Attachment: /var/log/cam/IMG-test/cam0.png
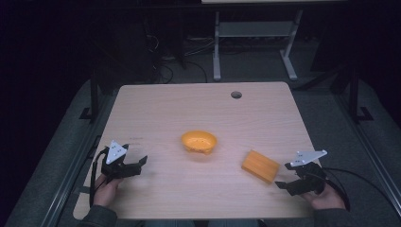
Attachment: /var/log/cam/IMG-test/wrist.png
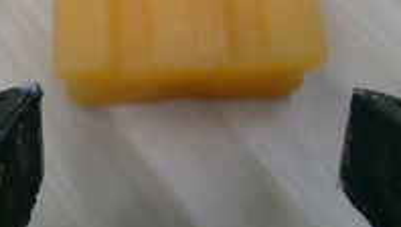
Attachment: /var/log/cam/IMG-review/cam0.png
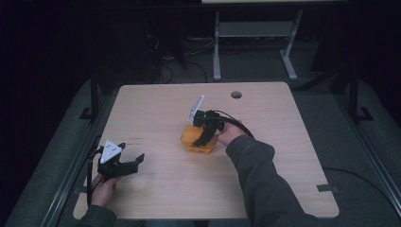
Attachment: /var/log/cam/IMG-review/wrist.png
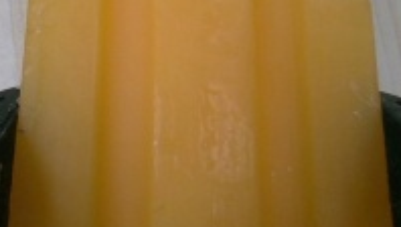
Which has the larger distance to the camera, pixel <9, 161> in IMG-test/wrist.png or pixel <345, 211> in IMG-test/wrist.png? pixel <345, 211> in IMG-test/wrist.png
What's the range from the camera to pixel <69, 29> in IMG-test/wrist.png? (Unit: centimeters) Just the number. 11.4
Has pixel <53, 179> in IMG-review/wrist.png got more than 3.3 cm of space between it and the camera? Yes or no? yes
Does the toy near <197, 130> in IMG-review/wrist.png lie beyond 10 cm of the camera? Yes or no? no
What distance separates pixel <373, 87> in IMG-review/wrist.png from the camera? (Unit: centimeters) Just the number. 8.6
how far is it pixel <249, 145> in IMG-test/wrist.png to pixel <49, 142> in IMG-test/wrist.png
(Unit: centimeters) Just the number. 6.2
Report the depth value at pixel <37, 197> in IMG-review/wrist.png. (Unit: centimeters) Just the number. 7.6
